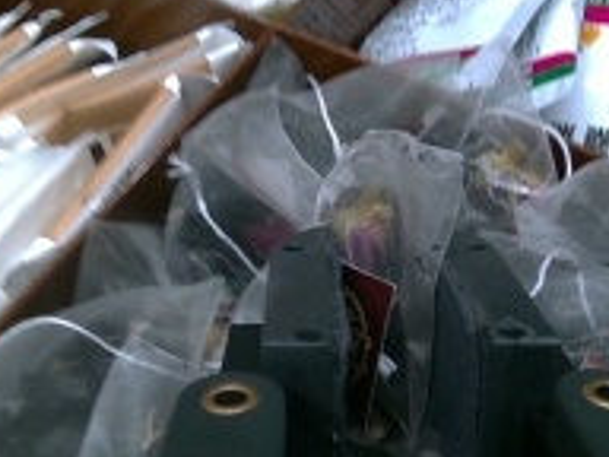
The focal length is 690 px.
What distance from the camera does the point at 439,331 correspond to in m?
0.090

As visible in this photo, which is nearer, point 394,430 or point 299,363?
point 299,363

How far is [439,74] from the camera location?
0.511 ft

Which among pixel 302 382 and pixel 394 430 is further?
pixel 394 430

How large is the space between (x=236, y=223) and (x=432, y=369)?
0.193 ft

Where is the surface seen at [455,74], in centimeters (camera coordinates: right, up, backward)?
(3.4, 3.5, -15.7)

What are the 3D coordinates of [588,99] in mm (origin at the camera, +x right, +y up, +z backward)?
(70, 32, -168)

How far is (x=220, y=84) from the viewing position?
15.5 centimetres

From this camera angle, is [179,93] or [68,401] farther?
[179,93]

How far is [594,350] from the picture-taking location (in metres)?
0.112

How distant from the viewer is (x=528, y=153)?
0.141 meters

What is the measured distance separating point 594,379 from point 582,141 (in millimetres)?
107

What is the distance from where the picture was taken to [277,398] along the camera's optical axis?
6.8 cm

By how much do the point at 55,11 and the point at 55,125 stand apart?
0.066 meters

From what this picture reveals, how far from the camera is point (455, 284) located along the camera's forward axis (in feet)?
0.282

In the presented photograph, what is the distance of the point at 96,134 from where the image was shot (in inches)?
5.85

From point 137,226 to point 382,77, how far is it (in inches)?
2.38

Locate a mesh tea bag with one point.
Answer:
[379, 214]
